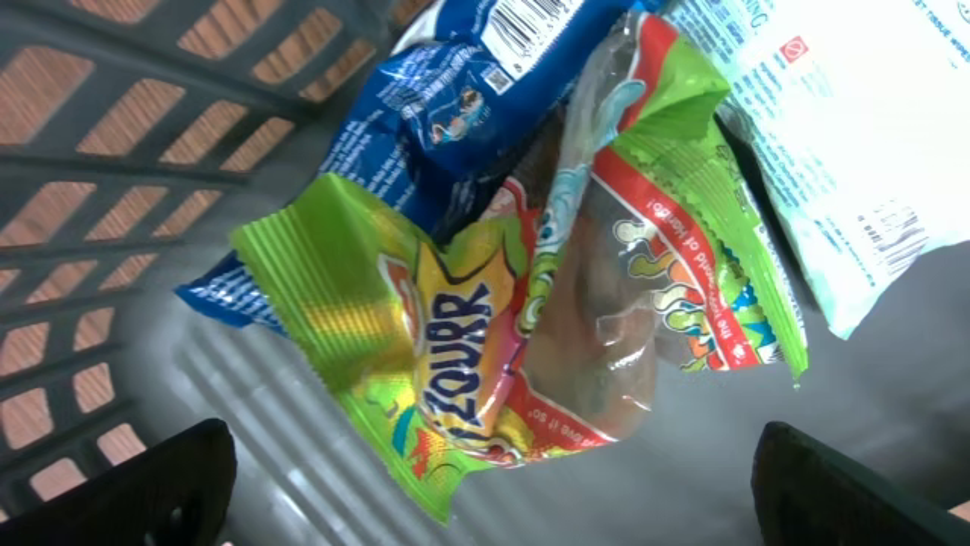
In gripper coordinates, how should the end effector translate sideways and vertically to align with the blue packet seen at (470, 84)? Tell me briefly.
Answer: Shift 0.004 m to the left and 0.060 m up.
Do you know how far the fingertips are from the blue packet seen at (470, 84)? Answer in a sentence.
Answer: From the fingertips, the distance to the blue packet seen at (470, 84) comes to 0.094 m.
